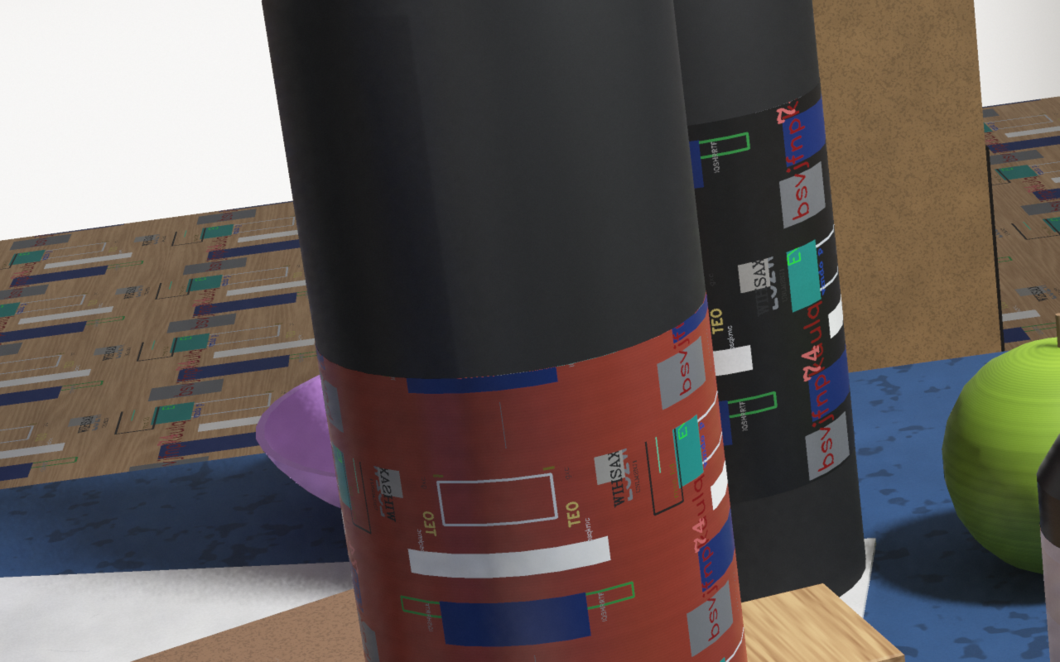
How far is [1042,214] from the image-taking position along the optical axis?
4.49m

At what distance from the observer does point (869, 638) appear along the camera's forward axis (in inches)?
26.02

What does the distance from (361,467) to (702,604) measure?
0.08 m

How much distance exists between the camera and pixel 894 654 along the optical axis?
650 millimetres

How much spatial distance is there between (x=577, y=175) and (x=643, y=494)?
7.3 cm

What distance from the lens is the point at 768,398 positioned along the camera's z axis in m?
0.78

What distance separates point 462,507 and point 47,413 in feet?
11.96

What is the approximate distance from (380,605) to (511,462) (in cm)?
5.3

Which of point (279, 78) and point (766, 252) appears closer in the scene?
point (279, 78)

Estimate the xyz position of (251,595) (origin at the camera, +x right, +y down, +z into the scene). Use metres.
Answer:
(-0.091, 0.087, 0.867)

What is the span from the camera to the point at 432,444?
0.56 metres

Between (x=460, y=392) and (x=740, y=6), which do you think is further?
(x=740, y=6)

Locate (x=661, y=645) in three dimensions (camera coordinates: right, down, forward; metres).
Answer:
(0.029, 0.069, 0.577)

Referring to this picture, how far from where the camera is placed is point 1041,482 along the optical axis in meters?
0.64

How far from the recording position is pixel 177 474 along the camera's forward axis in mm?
998

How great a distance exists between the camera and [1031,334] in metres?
3.89

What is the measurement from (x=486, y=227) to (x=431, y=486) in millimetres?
60

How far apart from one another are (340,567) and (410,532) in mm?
315

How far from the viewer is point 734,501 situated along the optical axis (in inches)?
30.74

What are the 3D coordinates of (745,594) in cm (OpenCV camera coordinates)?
(6.4, 7.9, 78.9)
